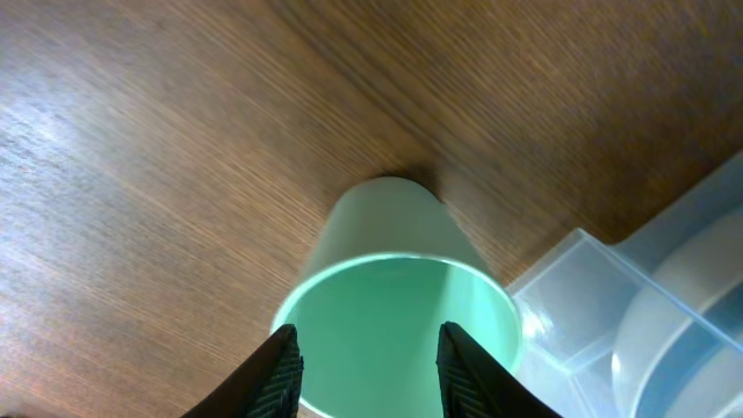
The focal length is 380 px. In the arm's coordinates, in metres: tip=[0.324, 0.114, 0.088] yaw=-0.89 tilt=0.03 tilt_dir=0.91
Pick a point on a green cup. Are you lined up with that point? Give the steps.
Green cup: at (396, 279)
Where the gripper would land: (373, 195)
Error right in the image ≈ 0.012 m
Error up in the image ≈ -0.039 m
Image right, in the arm's axes = (cos(yaw), sin(yaw)) = (cos(-0.89), sin(-0.89)) = (0.629, -0.777)
Image up, in the arm's axes = (-sin(yaw), cos(yaw)) = (0.777, 0.629)
Move = error right × image right + error up × image up = 0.012 × (0.629, -0.777) + (-0.039) × (0.777, 0.629) = (-0.023, -0.034) m
Goal = tip + move = (0.324, 0.114) + (-0.023, -0.034) = (0.301, 0.080) m
Length of the move = √((-0.023)² + (-0.034)²) = 0.041 m
Lined up (within 0.02 m)? 0.041 ≥ 0.02, so no
